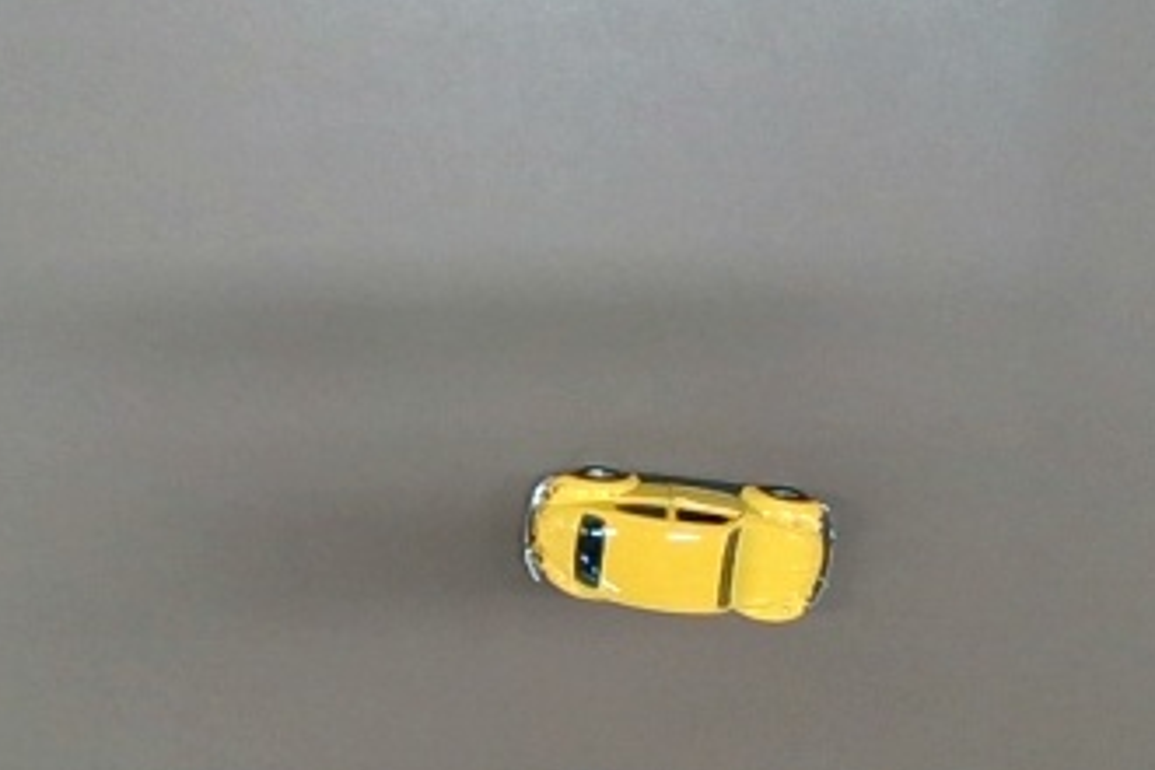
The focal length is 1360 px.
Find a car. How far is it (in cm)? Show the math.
Position in the image: (670, 540)
Opposite edges: (523, 529), (826, 561)
Size in pixels = √((826 - 523)² + (561 - 529)²) = 305 px
Physical size ≈ 11.0 cm
Distance = focal length · physical size / size in pixels = 1360 · 11.0 / 305 = 49.0 cm
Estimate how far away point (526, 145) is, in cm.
48.7
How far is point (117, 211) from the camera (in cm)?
49.5
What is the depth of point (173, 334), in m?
0.50
